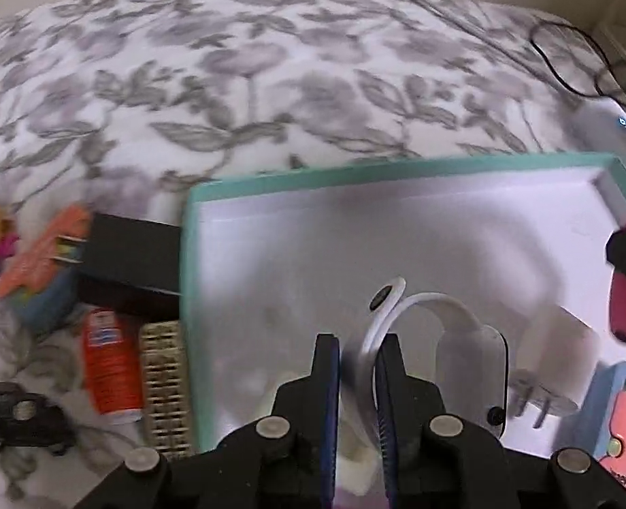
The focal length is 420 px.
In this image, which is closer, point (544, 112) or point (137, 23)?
point (544, 112)

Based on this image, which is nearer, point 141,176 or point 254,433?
point 254,433

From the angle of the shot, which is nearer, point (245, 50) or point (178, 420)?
point (178, 420)

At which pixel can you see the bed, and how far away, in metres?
(150, 99), 0.268 metres

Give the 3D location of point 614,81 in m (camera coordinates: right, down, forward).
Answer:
(0.332, -0.192, 0.346)

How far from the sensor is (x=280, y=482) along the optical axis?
71 mm

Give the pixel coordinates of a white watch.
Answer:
(463,351)

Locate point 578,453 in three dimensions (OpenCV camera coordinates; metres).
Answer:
(0.050, 0.039, 0.062)

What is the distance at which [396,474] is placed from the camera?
7.1cm

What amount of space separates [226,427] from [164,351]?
0.043 m

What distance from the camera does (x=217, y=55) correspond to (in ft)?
0.968

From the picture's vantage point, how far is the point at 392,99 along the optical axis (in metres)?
0.281

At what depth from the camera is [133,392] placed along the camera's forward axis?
16.4 centimetres

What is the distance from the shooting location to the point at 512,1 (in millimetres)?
408

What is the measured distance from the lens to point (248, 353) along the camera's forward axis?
18.8 cm

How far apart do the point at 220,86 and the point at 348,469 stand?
0.829ft

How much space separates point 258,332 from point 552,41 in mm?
433

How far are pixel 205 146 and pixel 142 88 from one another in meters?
0.084

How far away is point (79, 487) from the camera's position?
151 mm
